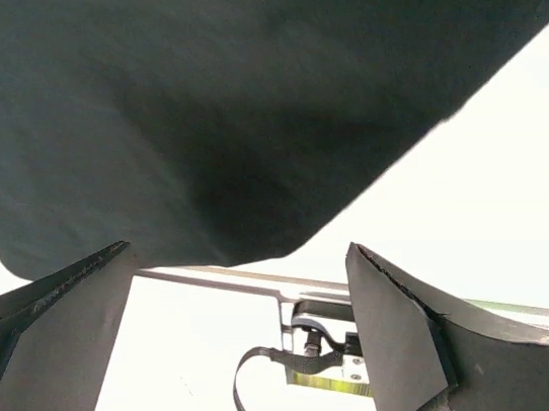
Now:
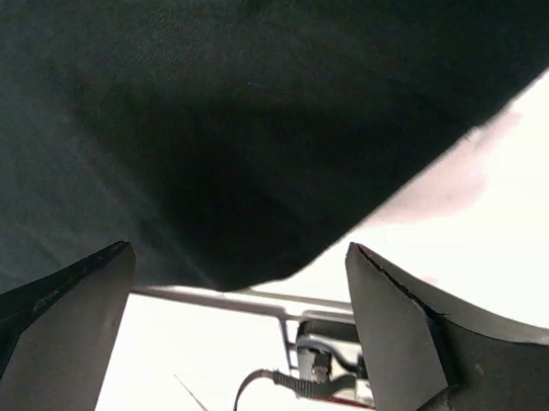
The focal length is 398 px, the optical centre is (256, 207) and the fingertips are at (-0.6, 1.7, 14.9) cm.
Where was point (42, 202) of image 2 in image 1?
[77, 185]
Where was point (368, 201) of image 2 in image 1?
[356, 187]
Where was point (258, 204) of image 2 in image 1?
[265, 189]
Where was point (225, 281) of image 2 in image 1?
[234, 256]
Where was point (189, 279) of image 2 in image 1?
[202, 256]
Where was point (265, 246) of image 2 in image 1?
[268, 228]
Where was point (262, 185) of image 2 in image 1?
[269, 172]
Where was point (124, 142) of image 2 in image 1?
[158, 132]
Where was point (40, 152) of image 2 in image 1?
[85, 140]
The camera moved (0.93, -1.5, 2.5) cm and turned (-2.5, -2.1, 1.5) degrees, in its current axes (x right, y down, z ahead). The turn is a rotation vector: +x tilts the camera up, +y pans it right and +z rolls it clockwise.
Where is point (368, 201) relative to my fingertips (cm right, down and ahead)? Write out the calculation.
In image 1: (356, 187)
Lens distortion: small
Corrected for the turn = (356, 187) rotated by (2.5, 2.1, -1.5) degrees = (371, 166)
Parallax in y = 166 - 201 = -35 px
Pixels from centre = 166 - 207 = -41 px
Depth = (focal length · move down - pixels from centre · move ahead) / parallax = (398 · (-1.5) - (-41) · 2.5) / (-35) = (-597 - (-102.5)) / (-35) = -494.5 / (-35) = 14.1 cm
Right of the camera = (x - centre x) · depth / focal length = (368 - 256) · 14.1 / 398 = 4.0 cm
Down from the camera = (y - centre y) · depth / focal length = (201 - 207) · 14.1 / 398 = -0.2 cm
From the fingertips = (right, down, depth) - fingertips = (4.0, -0.2, 14.1) - (-0.6, 1.7, 14.9) = (4.6, -1.9, -0.8) cm
Between the fingers? no
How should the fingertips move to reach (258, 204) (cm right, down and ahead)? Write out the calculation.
In image 1: (265, 189)
Lens distortion: small
Corrected for the turn = (265, 189) rotated by (2.5, 2.1, -1.5) degrees = (279, 171)
Parallax in y = 171 - 204 = -33 px
Pixels from centre = 171 - 207 = -36 px
Depth = (focal length · move down - pixels from centre · move ahead) / parallax = (398 · (-1.5) - (-36) · 2.5) / (-33) = (-597 - (-90)) / (-33) = -507 / (-33) = 15.4 cm
Right of the camera = (x - centre x) · depth / focal length = (258 - 256) · 15.4 / 398 = 0.1 cm
Down from the camera = (y - centre y) · depth / focal length = (204 - 207) · 15.4 / 398 = -0.1 cm
From the fingertips = (right, down, depth) - fingertips = (0.1, -0.1, 15.4) - (-0.6, 1.7, 14.9) = (0.7, -1.8, 0.5) cm
Between the fingers? no
